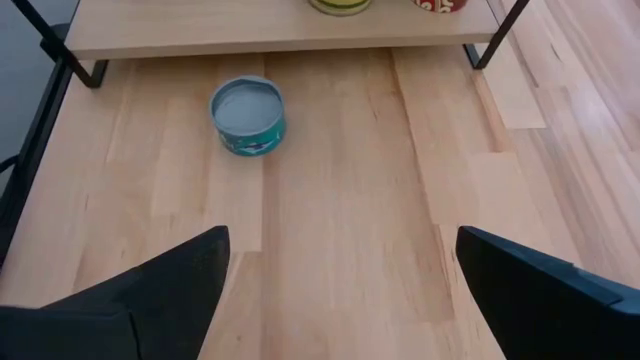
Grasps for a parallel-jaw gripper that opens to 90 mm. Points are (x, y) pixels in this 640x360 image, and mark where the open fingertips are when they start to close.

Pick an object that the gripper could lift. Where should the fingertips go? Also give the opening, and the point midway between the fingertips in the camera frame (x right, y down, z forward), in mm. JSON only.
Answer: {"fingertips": [[205, 134], [296, 113]], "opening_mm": 85, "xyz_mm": [-60, -54, 297]}

